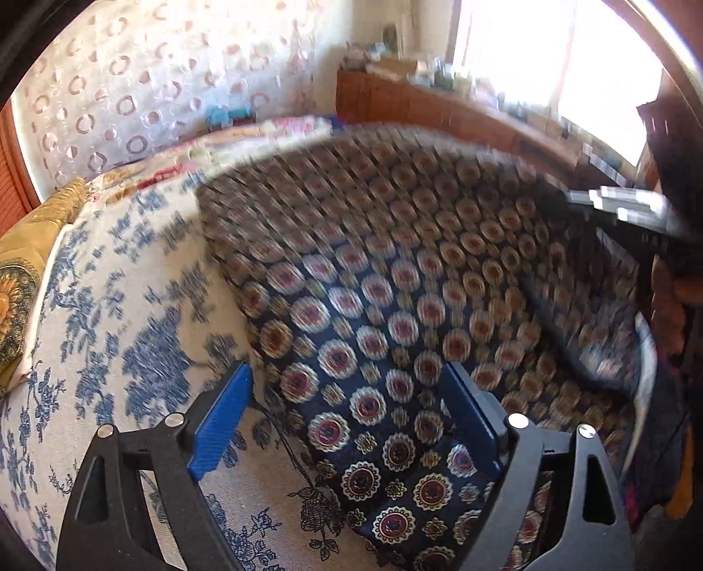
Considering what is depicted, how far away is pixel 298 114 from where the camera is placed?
5.867ft

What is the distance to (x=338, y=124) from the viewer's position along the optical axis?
1.211 m

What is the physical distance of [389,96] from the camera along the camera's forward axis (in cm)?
143.9

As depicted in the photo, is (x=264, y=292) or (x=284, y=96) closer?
(x=264, y=292)

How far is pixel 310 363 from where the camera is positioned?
115mm

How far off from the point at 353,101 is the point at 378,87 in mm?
311

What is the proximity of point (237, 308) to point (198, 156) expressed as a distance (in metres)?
1.095

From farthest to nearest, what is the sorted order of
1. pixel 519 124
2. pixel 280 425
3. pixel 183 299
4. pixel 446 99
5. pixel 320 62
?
pixel 320 62
pixel 446 99
pixel 519 124
pixel 183 299
pixel 280 425

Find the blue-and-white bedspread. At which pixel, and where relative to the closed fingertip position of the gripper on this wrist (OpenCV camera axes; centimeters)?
[110, 307], offset (-17.0, -2.6, 1.2)

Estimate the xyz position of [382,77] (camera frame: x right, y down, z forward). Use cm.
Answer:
(25.9, -148.6, 139.4)

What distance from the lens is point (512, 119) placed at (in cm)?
106.4

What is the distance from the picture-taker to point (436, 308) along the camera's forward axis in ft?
0.462

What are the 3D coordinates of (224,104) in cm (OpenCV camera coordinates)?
(-84.5, -135.6, 143.1)

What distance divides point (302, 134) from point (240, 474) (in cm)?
127.7

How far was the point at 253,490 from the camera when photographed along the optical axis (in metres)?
0.093

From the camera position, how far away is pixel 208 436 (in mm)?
68

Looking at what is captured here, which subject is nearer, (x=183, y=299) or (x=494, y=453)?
(x=494, y=453)

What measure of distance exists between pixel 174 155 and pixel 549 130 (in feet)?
6.395
